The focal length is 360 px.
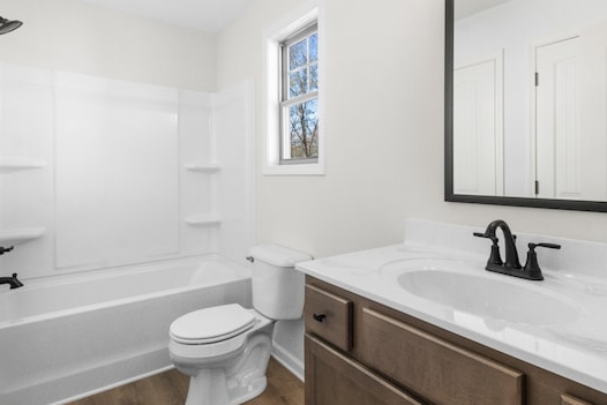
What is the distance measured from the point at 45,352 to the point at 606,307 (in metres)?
2.48

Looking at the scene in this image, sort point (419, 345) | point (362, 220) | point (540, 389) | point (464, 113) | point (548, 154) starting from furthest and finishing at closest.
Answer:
point (362, 220)
point (464, 113)
point (548, 154)
point (419, 345)
point (540, 389)

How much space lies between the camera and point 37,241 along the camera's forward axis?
265 cm

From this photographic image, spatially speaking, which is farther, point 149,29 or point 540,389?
point 149,29

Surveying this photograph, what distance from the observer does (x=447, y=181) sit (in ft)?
4.53

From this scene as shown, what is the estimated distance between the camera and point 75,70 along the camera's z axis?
273 cm

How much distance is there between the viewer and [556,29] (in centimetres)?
105

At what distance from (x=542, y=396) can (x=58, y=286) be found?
9.84 ft

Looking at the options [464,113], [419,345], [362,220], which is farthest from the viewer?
[362,220]

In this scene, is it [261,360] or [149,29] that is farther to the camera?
[149,29]

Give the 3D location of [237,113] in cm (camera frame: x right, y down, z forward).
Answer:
(-53, -72, 294)

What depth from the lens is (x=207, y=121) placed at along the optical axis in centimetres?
333

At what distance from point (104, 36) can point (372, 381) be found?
3.07 meters

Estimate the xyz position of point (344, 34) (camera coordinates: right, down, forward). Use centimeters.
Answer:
(21, -88, 184)

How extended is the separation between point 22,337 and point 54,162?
1277 mm

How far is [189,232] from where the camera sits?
328 centimetres

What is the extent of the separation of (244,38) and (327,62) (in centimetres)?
117

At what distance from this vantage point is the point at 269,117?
99.8 inches

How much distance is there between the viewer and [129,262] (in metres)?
3.00

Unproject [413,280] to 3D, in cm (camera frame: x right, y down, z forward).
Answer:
(36, 25, 118)

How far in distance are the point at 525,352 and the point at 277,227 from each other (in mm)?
1918

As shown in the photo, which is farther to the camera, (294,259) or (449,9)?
(294,259)

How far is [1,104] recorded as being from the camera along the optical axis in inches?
98.3
